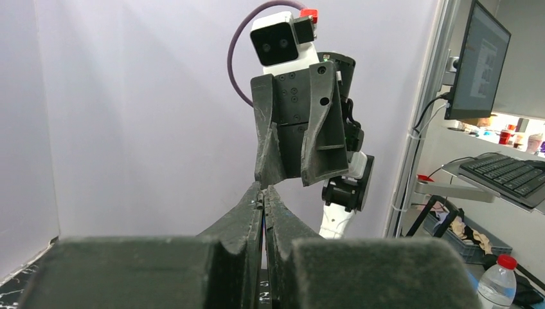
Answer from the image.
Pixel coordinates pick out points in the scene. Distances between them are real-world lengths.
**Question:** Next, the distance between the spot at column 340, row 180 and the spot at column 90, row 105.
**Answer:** about 71 centimetres

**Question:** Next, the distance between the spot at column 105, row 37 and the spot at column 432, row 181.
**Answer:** about 96 centimetres

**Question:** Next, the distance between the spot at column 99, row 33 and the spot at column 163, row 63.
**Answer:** about 18 centimetres

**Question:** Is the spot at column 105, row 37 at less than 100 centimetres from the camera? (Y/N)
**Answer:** Y

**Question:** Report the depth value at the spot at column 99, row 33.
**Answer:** about 71 centimetres

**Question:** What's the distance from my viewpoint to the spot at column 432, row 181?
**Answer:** about 77 centimetres

